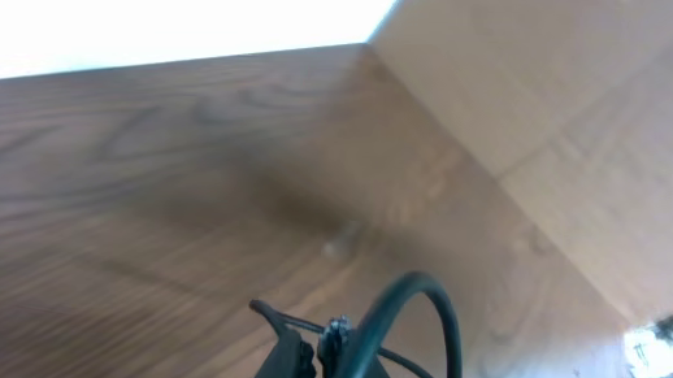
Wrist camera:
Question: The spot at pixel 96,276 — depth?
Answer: 12.5 inches

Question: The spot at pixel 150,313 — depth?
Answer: 12.7 inches

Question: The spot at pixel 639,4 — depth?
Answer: 26.5 inches

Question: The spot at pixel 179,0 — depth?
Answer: 18.2 inches

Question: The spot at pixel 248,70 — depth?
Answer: 24.6 inches

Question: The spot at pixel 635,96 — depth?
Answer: 28.2 inches

